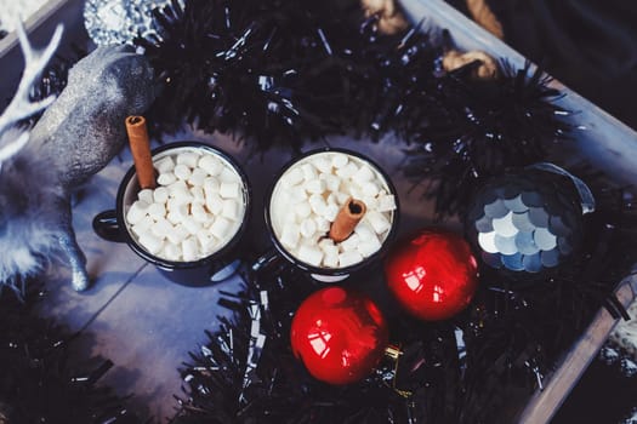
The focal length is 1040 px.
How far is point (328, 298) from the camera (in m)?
0.654
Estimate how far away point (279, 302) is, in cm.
70.1
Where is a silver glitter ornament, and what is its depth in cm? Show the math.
Location: (528, 218)
Edge pixels: (470, 240), (591, 195)
Size in the image = sqrt((591 - 470)^2 + (240 - 195)^2) = 129 px
True size: about 8.1 cm
Distance = focal length * true size / size in the image = 1040 * 8.1 / 129 = 65.3 cm
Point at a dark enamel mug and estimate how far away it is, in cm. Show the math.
Location: (177, 268)
Edge pixels: (117, 196), (237, 251)
Size in the image = sqrt((237 - 117)^2 + (251 - 196)^2) = 132 px
True size: about 8.7 cm
Distance = focal length * true size / size in the image = 1040 * 8.7 / 132 = 68.5 cm
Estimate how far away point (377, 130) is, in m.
0.766
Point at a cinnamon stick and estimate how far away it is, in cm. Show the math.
Location: (141, 152)
Edge pixels: (134, 116), (148, 188)
Size in the image = sqrt((148 - 134)^2 + (188 - 116)^2) = 73 px
True size: about 4.6 cm
Distance = focal length * true size / size in the image = 1040 * 4.6 / 73 = 65.5 cm
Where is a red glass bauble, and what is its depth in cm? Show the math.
Location: (339, 334)
Edge pixels: (303, 301), (373, 368)
Size in the image = sqrt((373 - 303)^2 + (368 - 301)^2) = 97 px
True size: about 6.0 cm
Distance = focal length * true size / size in the image = 1040 * 6.0 / 97 = 64.3 cm
